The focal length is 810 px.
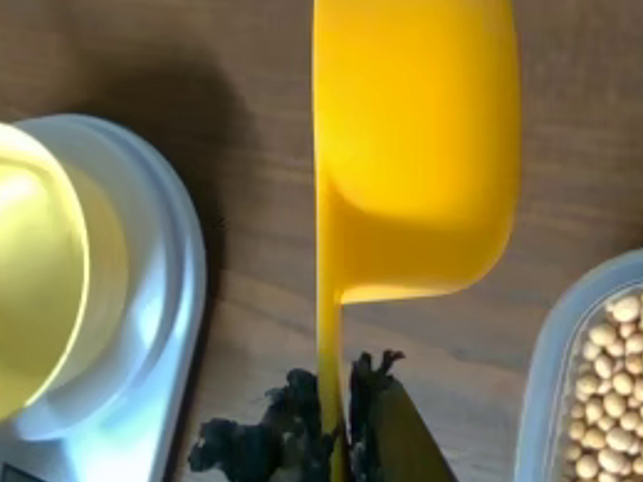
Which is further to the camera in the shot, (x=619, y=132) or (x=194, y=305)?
(x=194, y=305)

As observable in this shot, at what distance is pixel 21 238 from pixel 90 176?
1.86 inches

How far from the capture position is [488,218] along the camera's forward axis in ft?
0.329

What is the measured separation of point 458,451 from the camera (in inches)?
12.78

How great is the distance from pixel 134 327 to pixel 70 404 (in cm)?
4.2

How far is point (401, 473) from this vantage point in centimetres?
7.4

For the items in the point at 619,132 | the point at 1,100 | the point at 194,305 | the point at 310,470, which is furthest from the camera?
the point at 1,100

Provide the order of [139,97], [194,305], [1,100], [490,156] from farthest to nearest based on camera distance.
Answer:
[1,100], [139,97], [194,305], [490,156]

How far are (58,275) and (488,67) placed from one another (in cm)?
28.3

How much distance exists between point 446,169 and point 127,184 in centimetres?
26.0

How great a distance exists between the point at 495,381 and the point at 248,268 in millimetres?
116

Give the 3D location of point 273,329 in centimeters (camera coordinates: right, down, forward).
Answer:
(-2.1, 3.8, 35.4)

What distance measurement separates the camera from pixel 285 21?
362 mm

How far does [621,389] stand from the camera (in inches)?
10.10

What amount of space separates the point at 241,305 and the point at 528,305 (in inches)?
4.87

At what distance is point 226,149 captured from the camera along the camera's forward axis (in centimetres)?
36.8

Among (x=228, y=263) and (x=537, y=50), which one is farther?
(x=228, y=263)

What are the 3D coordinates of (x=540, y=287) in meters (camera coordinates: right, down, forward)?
(0.085, 0.018, 0.317)

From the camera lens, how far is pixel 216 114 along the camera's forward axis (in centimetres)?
37.1

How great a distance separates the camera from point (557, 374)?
0.247 meters

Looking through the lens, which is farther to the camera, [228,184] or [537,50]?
[228,184]

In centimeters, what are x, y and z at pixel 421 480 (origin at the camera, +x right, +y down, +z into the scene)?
(0.9, 2.1, 7.3)

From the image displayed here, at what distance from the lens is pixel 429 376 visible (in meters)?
0.330
